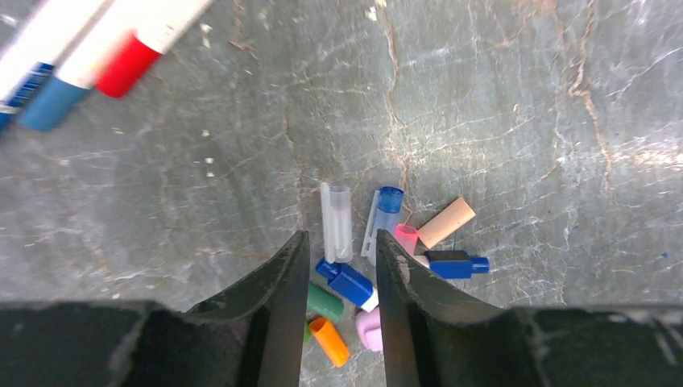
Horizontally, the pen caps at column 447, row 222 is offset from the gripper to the right.
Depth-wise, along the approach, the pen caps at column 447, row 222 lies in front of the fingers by 0.9 in.
